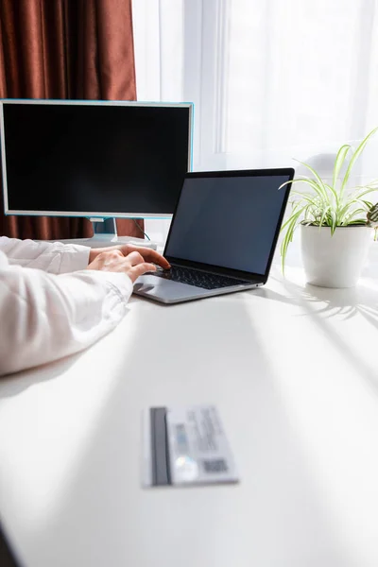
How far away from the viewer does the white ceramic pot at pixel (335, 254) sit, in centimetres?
Approximately 114 centimetres.
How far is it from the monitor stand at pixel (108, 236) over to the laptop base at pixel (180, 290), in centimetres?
Approximately 72 centimetres.
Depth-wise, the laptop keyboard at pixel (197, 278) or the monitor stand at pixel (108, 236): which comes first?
The laptop keyboard.
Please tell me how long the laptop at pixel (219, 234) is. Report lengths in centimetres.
Approximately 35 centimetres.
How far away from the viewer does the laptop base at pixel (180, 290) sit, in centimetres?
Approximately 108 centimetres.
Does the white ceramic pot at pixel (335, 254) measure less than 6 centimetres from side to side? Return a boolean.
False
